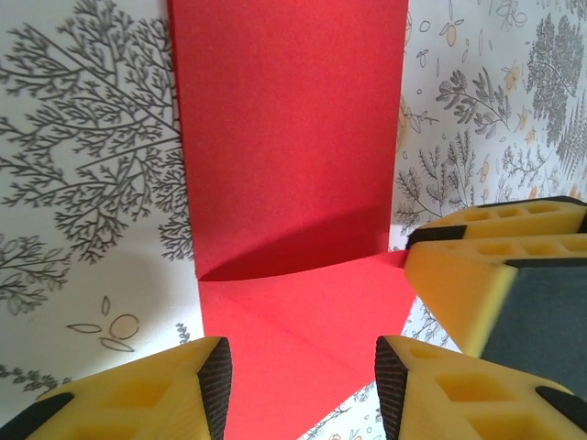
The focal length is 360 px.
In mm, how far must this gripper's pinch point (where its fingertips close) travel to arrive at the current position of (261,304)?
36

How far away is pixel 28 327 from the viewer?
8.0 centimetres

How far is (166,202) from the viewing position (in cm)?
9.6

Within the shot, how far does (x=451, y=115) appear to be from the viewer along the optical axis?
191 mm

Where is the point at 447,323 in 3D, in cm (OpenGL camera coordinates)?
(5.1, -3.5, -12.0)

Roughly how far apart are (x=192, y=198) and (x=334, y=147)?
59mm

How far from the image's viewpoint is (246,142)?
10.8 cm

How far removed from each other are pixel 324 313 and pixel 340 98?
3.40 inches

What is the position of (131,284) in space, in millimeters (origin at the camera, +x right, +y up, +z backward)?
(-44, -17, -94)

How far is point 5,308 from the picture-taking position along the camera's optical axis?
7.6 cm

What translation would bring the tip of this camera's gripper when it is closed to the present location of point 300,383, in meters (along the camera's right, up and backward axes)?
(0.000, -0.035, -0.058)

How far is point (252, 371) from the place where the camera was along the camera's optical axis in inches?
5.14

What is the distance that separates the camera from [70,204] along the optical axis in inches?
3.17

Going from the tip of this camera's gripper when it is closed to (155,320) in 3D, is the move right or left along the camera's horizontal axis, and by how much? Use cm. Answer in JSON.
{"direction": "left", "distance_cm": 4.2}

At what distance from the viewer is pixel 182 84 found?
0.300 ft

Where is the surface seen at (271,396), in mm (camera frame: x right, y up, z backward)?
(-10, -69, -140)

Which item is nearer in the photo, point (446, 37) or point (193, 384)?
point (193, 384)

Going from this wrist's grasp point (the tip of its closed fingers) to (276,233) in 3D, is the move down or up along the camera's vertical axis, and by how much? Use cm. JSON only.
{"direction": "up", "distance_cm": 3.0}

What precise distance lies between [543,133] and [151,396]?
0.36m

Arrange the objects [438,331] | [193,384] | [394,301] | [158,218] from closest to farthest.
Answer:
[193,384]
[158,218]
[394,301]
[438,331]

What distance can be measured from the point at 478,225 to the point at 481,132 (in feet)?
0.36

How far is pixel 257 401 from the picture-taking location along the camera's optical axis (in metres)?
0.14

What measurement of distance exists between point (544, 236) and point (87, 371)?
0.14 metres

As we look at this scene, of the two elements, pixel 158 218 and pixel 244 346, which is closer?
pixel 158 218

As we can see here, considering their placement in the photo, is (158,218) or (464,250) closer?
(158,218)

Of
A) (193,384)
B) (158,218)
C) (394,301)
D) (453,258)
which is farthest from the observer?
(394,301)

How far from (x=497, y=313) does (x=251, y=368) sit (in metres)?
0.08
